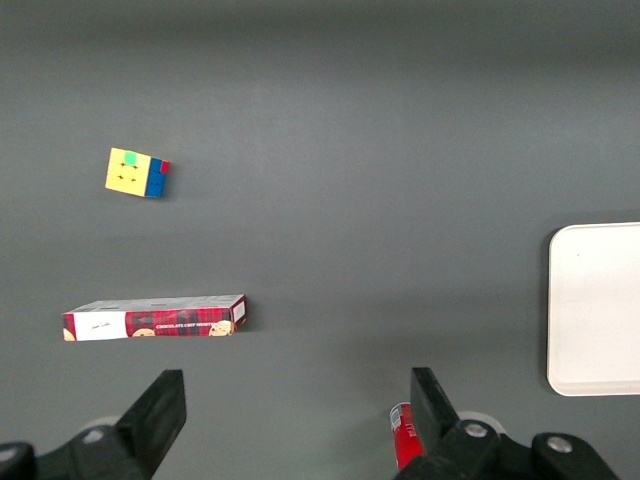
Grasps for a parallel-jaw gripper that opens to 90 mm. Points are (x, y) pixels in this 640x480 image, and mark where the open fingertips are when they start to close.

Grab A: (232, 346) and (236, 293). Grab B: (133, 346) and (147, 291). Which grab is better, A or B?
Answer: B

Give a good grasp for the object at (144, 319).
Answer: [[141, 295], [150, 340]]

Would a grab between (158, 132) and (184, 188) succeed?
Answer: No

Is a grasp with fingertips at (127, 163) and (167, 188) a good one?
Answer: No

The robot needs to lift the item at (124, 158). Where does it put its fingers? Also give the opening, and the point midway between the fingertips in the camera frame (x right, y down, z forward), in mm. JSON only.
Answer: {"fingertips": [[128, 145], [152, 201]], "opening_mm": 90, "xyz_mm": [-273, -108, 578]}

